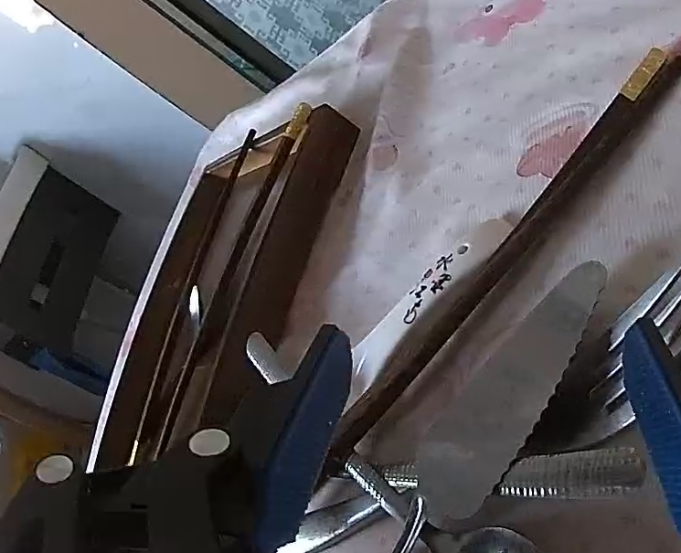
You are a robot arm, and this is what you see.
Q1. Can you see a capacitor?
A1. nope

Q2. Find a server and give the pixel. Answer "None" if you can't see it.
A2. (516, 390)

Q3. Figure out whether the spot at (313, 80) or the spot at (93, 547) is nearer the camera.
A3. the spot at (93, 547)

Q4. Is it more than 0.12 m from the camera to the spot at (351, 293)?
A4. yep

